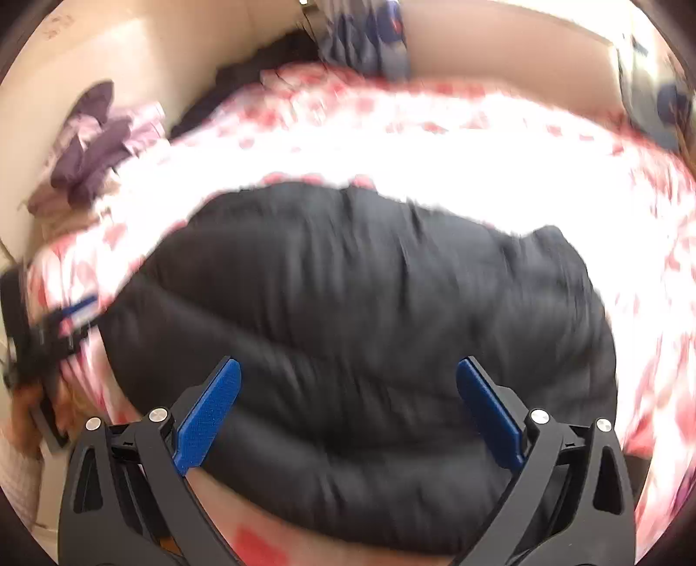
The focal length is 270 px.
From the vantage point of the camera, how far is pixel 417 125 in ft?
1.889

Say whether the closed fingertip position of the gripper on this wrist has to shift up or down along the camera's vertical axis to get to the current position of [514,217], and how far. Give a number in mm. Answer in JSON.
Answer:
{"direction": "up", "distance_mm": 134}

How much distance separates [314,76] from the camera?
30.56 inches

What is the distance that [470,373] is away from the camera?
94 mm

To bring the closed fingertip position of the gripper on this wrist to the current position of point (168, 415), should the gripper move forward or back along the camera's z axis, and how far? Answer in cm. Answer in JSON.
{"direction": "back", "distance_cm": 6.9}

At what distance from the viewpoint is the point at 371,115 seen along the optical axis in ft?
2.162

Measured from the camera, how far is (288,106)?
0.745 m

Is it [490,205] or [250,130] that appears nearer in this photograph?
[490,205]

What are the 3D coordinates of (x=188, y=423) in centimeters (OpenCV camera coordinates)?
(-4.6, 4.2, 6.2)

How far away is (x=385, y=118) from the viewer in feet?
2.085

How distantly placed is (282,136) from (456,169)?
52.2cm

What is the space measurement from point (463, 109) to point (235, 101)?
775 mm

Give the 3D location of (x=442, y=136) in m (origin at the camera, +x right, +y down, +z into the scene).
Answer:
(0.224, -0.334, 0.513)

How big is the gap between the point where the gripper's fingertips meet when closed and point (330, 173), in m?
0.450

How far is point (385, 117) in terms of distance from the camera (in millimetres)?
637

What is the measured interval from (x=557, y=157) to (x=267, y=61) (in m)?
1.035

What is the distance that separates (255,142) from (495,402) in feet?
2.792

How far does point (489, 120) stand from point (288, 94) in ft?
2.161

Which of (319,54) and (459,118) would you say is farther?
(319,54)

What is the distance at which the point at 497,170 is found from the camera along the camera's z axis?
40.0 centimetres

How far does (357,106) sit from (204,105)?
0.544m

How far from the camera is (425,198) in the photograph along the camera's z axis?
39.0 centimetres

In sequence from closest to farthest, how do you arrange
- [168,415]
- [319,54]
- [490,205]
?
[168,415]
[490,205]
[319,54]

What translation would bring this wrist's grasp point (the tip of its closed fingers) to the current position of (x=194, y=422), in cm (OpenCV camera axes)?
(-4.7, 0.7, -6.4)

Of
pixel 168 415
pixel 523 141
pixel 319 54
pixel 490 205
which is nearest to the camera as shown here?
pixel 168 415

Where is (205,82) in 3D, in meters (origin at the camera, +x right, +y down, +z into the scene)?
(-0.601, -0.875, 0.801)

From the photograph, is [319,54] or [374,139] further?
[319,54]
